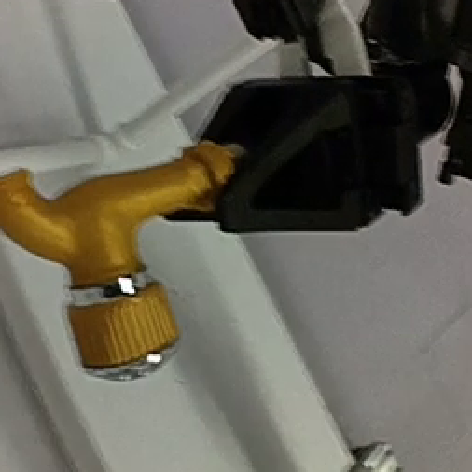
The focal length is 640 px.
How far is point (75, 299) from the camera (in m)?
0.21
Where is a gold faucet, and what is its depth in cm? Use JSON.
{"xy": [83, 230], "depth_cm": 21.3}
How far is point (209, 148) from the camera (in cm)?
25.0
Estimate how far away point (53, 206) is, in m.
0.21
